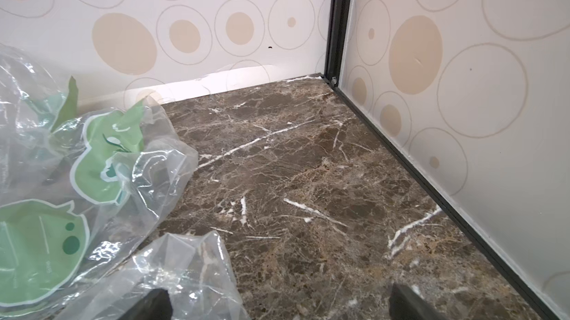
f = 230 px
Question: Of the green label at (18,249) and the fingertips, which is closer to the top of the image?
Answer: the green label at (18,249)

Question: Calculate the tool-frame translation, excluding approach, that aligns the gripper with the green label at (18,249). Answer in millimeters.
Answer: left by 245 millimeters and down by 72 millimeters

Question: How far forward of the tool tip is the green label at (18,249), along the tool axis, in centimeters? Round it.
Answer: about 9 centimeters

